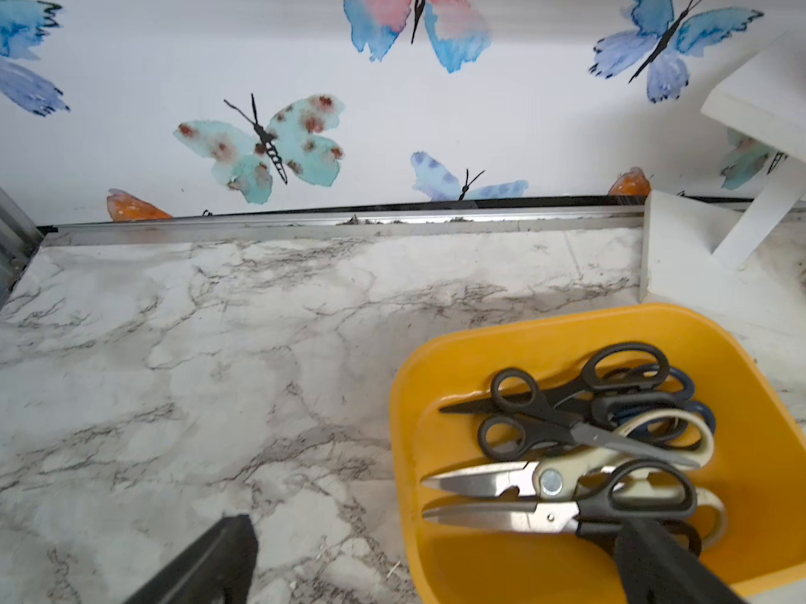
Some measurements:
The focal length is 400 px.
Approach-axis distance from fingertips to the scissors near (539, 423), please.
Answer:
0.159 m ahead.
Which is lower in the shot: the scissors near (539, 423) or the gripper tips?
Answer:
The gripper tips are lower in the shot.
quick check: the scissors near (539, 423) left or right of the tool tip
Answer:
Pretty sure it's right.
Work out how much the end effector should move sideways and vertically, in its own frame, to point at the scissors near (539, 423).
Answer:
Shift 0.074 m right and 0.109 m down.
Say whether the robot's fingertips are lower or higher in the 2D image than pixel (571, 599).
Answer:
In the 2D image, the robot's fingertips appear higher than pixel (571, 599).
